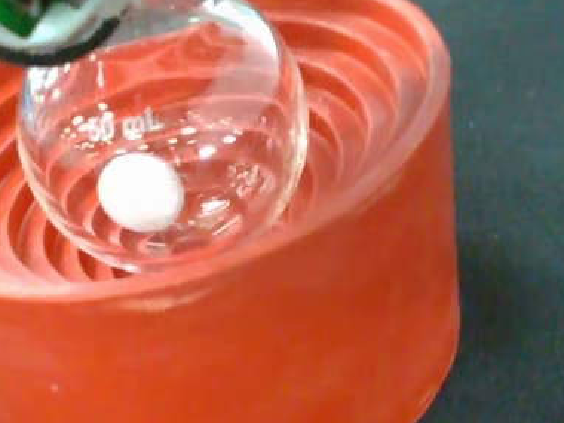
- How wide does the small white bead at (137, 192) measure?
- 1.3 cm
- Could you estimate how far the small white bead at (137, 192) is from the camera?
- 13.8 cm
